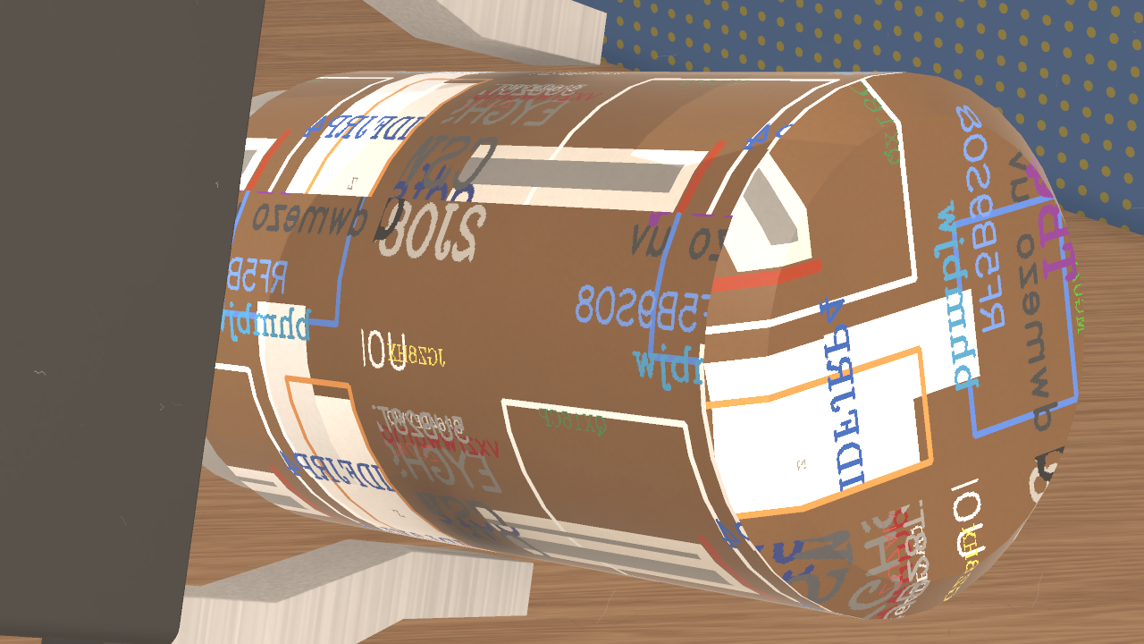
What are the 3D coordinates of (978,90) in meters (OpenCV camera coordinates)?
(0.411, -0.234, 3.161)

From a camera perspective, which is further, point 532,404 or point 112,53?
point 532,404

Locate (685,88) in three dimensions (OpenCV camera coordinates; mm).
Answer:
(17, -34, 457)

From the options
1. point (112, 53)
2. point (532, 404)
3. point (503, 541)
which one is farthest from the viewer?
point (503, 541)

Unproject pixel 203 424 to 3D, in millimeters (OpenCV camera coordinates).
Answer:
(-50, 14, 422)

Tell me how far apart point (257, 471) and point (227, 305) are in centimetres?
3.2

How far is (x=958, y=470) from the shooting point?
0.446m

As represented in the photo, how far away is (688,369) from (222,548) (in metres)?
2.078

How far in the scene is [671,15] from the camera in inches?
136.25

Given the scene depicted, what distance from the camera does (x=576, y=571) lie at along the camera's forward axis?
2431 millimetres

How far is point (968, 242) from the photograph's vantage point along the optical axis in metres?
0.445

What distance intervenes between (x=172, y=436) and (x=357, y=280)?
67mm

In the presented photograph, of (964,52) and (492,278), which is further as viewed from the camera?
(964,52)

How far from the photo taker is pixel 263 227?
50.0 cm

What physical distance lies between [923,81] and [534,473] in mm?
80

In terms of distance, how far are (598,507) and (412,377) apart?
0.038 metres

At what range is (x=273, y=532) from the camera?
2.497 m

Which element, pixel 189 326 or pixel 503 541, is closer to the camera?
pixel 189 326

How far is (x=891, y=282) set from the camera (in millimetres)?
435

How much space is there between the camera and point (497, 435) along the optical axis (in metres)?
0.458

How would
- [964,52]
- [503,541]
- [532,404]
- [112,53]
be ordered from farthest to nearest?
[964,52]
[503,541]
[532,404]
[112,53]

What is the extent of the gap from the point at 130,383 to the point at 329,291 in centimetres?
7.4

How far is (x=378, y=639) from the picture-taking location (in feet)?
7.663
